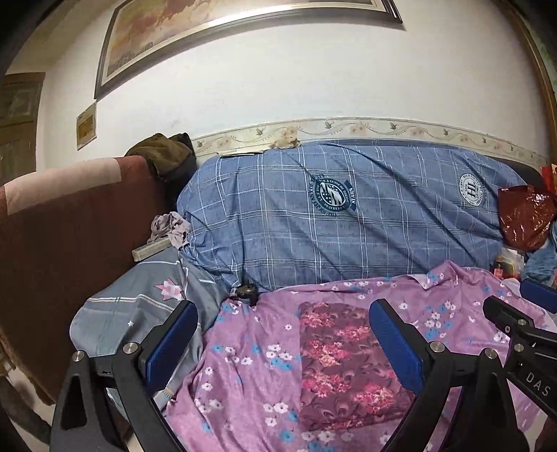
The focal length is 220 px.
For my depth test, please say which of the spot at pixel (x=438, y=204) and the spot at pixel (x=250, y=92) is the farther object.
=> spot at pixel (x=250, y=92)
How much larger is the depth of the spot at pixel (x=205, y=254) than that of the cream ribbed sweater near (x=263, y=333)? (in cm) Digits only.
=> Not in frame
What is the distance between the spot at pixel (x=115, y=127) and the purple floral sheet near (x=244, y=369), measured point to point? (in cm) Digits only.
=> 130.3
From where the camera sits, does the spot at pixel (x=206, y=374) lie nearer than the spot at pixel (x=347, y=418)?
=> No
